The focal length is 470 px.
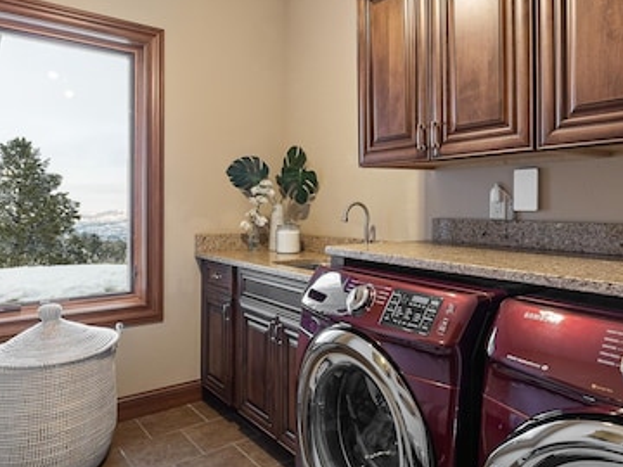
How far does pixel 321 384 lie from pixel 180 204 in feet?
5.65

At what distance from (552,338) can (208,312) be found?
2.25 m

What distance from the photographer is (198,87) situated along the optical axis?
2926mm

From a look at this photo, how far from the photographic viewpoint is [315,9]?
9.76ft

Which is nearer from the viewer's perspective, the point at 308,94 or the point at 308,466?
the point at 308,466

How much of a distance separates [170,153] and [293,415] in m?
1.68

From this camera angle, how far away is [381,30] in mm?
1927

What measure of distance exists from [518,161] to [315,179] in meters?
1.40

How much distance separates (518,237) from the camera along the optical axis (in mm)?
1853

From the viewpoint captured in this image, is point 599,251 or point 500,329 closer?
point 500,329

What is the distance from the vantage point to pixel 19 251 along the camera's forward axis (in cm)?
252

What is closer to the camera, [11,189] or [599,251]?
[599,251]

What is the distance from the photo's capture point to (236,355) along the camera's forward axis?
100 inches

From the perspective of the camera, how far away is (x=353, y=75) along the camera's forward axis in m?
2.67

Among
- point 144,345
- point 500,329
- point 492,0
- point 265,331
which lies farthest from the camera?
point 144,345

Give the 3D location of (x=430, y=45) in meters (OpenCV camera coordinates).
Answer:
(0.45, -0.71, 1.72)

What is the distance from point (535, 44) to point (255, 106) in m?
2.09

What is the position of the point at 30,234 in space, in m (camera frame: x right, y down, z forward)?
(-1.48, 0.00, 2.54)

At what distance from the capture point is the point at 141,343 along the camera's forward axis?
2783mm

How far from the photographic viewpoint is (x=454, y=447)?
1117 mm

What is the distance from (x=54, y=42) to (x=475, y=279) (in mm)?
2519

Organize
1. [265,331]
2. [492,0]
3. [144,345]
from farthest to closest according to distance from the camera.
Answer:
[144,345], [265,331], [492,0]

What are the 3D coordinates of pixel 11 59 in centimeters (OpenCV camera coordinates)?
(-155, -90, 246)
